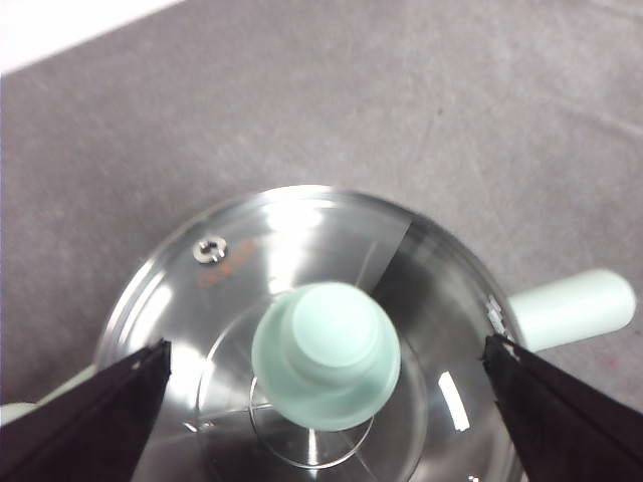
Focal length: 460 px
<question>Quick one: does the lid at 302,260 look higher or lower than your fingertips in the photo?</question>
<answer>higher</answer>
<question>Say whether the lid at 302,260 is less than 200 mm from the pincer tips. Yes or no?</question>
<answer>yes</answer>
